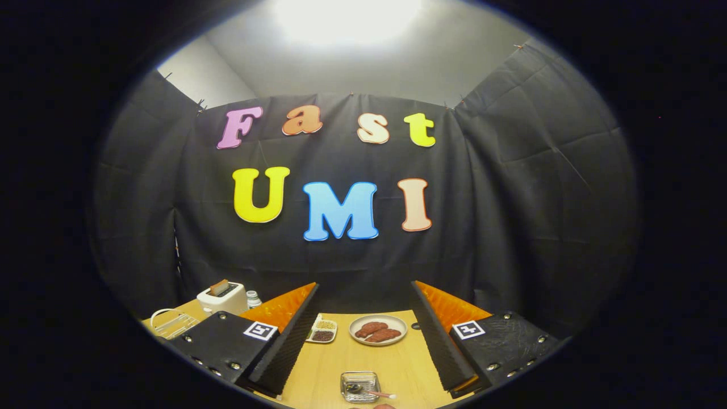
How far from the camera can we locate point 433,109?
98.0 cm

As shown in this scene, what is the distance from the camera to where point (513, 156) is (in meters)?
0.626

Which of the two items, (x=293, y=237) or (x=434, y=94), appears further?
(x=434, y=94)

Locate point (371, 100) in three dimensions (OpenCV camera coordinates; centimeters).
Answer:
(1.3, -75.4, 91.1)

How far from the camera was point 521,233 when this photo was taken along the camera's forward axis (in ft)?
1.978

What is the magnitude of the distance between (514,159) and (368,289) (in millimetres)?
987

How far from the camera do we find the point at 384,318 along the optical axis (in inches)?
23.49

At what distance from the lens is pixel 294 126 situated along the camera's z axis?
0.815 m

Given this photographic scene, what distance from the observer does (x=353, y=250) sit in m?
0.826

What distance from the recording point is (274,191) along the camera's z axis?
0.776m

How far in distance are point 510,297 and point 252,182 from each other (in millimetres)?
1388

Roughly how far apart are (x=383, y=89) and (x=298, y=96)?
2.789 feet

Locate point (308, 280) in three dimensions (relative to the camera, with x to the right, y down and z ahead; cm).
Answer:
(-28.1, 36.5, 77.5)

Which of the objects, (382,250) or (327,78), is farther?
(327,78)

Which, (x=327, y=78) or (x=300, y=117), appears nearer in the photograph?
(x=300, y=117)

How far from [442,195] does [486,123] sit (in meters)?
0.551

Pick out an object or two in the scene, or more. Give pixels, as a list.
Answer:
- basket [360,386]
- worktop [397,363]
- dish rack [173,324]

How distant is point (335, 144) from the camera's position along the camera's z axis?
2.777 feet
